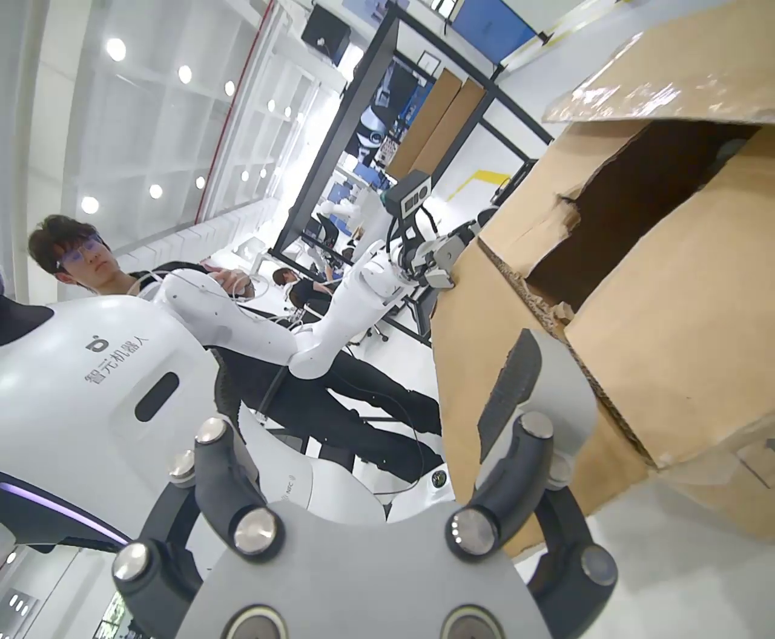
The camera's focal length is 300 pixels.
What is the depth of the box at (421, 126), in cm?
79.7
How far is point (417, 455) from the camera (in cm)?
113.5
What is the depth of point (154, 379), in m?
0.330
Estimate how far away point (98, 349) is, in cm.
30.7
